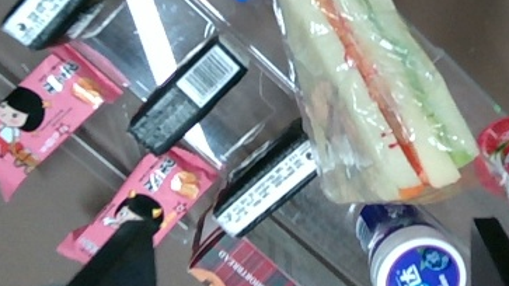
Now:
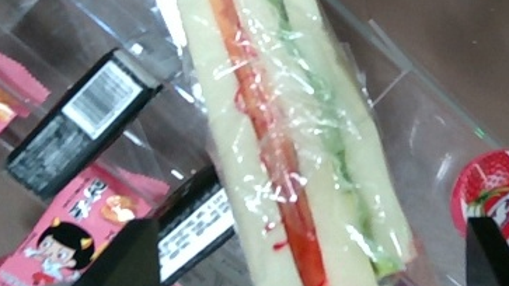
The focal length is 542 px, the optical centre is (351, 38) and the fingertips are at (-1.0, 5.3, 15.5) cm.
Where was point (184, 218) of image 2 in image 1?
[265, 173]
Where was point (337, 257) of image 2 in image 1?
[428, 152]
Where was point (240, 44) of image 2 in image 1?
[340, 23]
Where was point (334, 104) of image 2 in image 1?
[413, 60]
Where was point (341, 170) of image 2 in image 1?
[423, 102]
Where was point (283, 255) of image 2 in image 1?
[397, 151]
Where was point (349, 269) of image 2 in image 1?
[437, 161]
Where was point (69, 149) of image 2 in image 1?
[180, 115]
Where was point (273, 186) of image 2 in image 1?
[381, 109]
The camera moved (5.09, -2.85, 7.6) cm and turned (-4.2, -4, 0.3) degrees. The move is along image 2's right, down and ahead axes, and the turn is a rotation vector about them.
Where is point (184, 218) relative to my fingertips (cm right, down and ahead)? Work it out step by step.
In image 1: (265, 173)
Lens distortion: small
Corrected for the turn = (265, 173) rotated by (4.2, 4, -0.3) degrees = (305, 131)
Parallax in x = 305 - 184 = 121 px
Pixels from centre = 305 - 351 = -46 px
Depth = (focal length * move right - pixels from centre * move ahead) / parallax = (542 * 5.09 - (-46) * 7.6) / 121 = (2758.78 - (-349.6)) / 121 = 3108.38 / 121 = 25.7 cm
Right of the camera = (x - centre x) * depth / focal length = (184 - 351) * 25.7 / 542 = -7.9 cm
Down from the camera = (y - centre y) * depth / focal length = (218 - 38) * 25.7 / 542 = 8.5 cm
Offset = (right, down, depth) - fingertips = (-7.9, 8.5, 25.7) - (-1.0, 5.3, 15.5) = (-6.9, 3.2, 10.2) cm
Between the fingers? no
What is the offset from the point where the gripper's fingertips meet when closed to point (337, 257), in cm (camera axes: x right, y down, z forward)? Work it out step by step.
In image 1: (428, 152)
Lens distortion: small
Corrected for the turn = (428, 152) rotated by (4.2, 4, -0.3) degrees = (466, 112)
Parallax in y = 112 - 257 = -145 px
Pixels from centre = 112 - 38 = 74 px
Depth = (focal length * move down - pixels from centre * move ahead) / parallax = (542 * (-2.85) - 74 * 7.6) / (-145) = (-1544.7 - 562.4) / (-145) = -2107.1 / (-145) = 14.5 cm
Right of the camera = (x - centre x) * depth / focal length = (337 - 351) * 14.5 / 542 = -0.4 cm
Down from the camera = (y - centre y) * depth / focal length = (257 - 38) * 14.5 / 542 = 5.9 cm
Offset = (right, down, depth) - fingertips = (-0.4, 5.9, 14.5) - (-1.0, 5.3, 15.5) = (0.6, 0.6, -1.0) cm
Between the fingers? yes
